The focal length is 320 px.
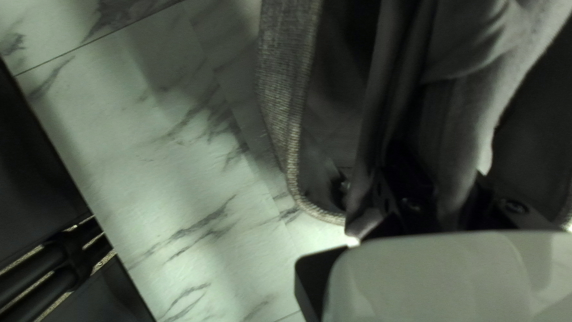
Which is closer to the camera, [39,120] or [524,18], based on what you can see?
[524,18]

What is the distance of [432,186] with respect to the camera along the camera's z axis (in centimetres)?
11.8

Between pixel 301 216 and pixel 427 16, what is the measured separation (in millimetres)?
223

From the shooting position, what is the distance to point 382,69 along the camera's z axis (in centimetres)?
12.4

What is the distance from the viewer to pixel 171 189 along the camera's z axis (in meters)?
0.295

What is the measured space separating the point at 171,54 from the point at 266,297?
24.3 cm

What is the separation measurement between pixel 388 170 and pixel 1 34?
0.327 m

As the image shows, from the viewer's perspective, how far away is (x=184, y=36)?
27.5cm

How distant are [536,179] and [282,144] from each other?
17.7 centimetres

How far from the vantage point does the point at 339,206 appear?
0.672 feet

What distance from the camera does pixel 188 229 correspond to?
0.302 m

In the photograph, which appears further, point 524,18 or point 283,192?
point 283,192

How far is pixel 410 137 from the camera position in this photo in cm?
13.2

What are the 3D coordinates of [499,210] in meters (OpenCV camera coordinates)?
(0.072, 0.014, 0.109)

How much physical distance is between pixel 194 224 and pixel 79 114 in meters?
0.139

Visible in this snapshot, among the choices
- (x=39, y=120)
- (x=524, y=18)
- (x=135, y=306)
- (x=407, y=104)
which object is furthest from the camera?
(x=135, y=306)

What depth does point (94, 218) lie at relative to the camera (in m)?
0.300

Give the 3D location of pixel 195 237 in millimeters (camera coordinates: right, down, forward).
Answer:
(-87, 65, 304)

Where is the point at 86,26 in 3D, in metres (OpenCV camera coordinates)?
(-0.168, -0.119, 0.268)

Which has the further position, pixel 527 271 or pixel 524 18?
pixel 524 18

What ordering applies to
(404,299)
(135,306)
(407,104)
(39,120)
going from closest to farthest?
(404,299) → (407,104) → (39,120) → (135,306)

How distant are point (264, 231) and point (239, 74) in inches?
5.78

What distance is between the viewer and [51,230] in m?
0.274
